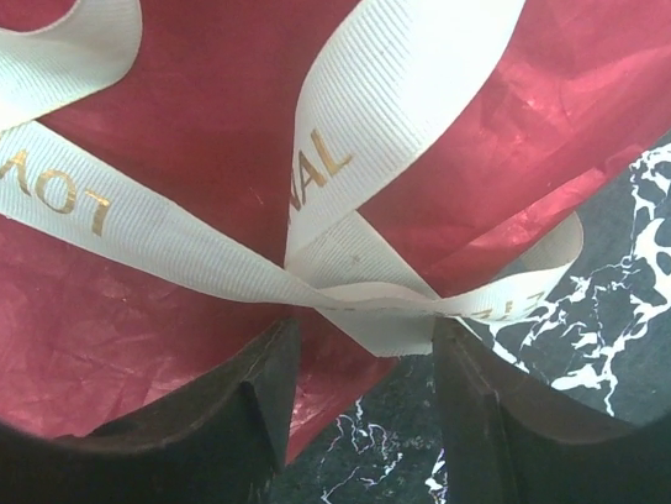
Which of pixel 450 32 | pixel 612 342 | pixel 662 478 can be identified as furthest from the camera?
pixel 612 342

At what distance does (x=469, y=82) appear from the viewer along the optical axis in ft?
0.329

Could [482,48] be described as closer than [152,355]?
Yes

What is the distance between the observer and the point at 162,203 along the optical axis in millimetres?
120

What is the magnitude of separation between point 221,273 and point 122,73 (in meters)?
0.048

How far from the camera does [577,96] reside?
104 mm

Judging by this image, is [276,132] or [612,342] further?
[612,342]

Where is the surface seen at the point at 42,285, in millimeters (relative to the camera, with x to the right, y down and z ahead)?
(-73, 9, 139)

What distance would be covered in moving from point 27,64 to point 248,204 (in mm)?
51

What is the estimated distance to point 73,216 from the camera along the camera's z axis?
0.401ft

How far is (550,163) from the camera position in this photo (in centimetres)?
11.3

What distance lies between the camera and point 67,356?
14.9 centimetres

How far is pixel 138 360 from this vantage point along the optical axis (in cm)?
15.1

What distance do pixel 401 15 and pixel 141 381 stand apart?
0.392ft

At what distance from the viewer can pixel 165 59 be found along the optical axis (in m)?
0.106

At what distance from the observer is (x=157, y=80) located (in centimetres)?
10.8

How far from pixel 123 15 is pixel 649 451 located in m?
0.104

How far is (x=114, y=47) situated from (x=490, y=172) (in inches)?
3.09

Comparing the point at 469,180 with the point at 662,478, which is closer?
the point at 662,478

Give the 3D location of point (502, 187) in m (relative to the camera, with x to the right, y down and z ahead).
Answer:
(0.037, -0.014, 0.116)

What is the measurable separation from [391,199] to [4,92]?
0.261ft

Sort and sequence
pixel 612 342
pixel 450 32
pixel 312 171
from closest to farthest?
pixel 450 32 → pixel 312 171 → pixel 612 342

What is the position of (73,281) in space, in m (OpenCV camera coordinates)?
(-0.066, 0.007, 0.139)
